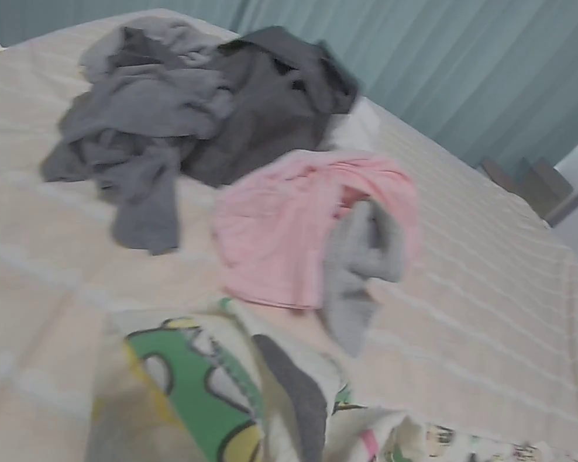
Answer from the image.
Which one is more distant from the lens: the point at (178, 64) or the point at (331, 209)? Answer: the point at (178, 64)
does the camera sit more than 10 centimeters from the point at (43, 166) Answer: yes
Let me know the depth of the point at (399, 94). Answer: around 134.7 centimeters
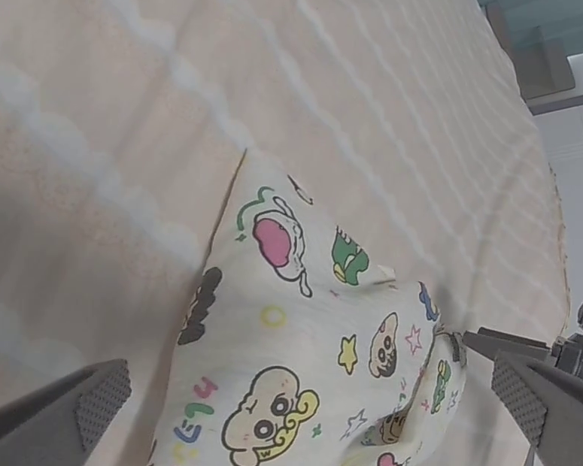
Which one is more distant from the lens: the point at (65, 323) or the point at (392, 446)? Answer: the point at (392, 446)
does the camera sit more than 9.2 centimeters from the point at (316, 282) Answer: yes
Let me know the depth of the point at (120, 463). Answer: around 15.7 centimeters
